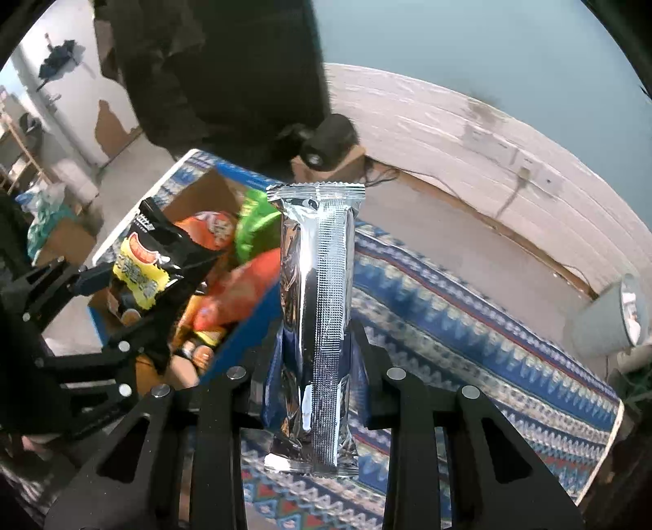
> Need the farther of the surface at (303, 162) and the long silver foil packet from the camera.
From the camera's viewpoint, the farther of the surface at (303, 162) and the long silver foil packet is the surface at (303, 162).
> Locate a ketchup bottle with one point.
I don't see a ketchup bottle.
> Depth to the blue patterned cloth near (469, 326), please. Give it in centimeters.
The blue patterned cloth near (469, 326) has a depth from the camera of 27.4 centimetres.
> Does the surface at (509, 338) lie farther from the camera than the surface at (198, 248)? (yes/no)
Yes.
